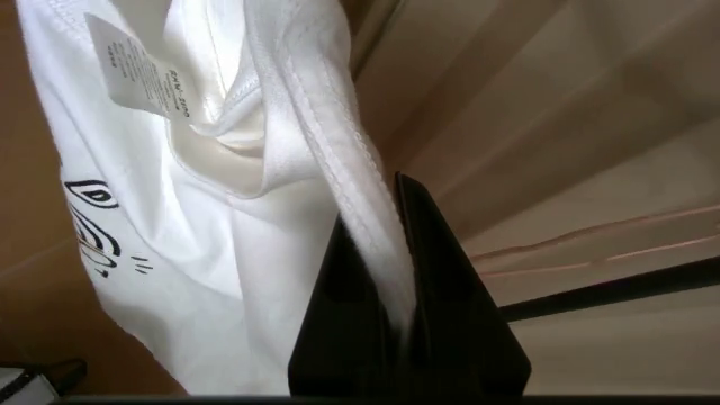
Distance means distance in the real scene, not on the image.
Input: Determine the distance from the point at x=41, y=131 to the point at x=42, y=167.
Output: The distance is about 10.8 centimeters.
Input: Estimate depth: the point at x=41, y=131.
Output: About 101.7 centimeters from the camera.
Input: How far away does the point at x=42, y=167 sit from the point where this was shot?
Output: That's 99.7 centimeters.
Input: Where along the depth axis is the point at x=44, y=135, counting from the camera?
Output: Somewhere near 101.8 centimeters.
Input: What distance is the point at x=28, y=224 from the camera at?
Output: Maybe 94.7 centimeters.
